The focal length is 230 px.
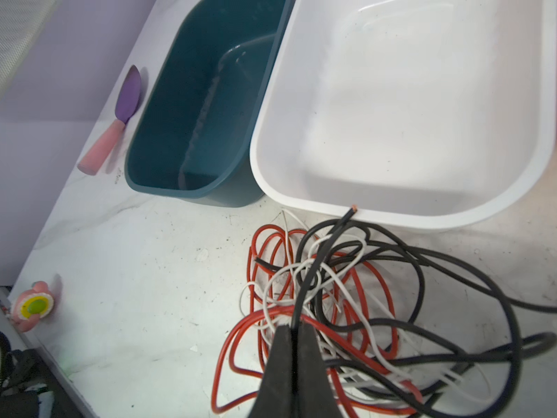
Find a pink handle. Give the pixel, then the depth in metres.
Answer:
[103, 146], 0.393 metres

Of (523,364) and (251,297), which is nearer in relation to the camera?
(523,364)

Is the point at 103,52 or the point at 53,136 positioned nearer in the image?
the point at 53,136

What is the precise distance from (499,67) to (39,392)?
531mm

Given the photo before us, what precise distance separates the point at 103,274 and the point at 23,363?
0.131 m

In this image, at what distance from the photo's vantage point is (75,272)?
0.362 m

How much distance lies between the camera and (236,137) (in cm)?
28.1

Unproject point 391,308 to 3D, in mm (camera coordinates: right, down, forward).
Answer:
(76, 63, 155)

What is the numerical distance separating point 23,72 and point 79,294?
399mm

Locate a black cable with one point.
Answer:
[322,253]

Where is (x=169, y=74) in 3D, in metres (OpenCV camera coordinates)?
(-0.129, -0.150, 0.283)

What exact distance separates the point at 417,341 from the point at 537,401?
5.7cm

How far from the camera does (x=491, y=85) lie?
160 millimetres

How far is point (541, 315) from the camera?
0.123 meters

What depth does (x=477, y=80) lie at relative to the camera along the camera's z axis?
0.551 ft

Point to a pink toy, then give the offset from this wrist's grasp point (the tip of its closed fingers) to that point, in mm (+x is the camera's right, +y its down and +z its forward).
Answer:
(34, 306), offset (-326, 72, 239)

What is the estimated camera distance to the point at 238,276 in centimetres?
22.6

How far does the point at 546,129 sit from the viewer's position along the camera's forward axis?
9.3 cm

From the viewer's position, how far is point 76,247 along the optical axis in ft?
1.254

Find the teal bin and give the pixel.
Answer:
(150, 181)

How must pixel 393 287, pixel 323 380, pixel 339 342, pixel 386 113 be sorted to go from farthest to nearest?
pixel 386 113
pixel 393 287
pixel 339 342
pixel 323 380
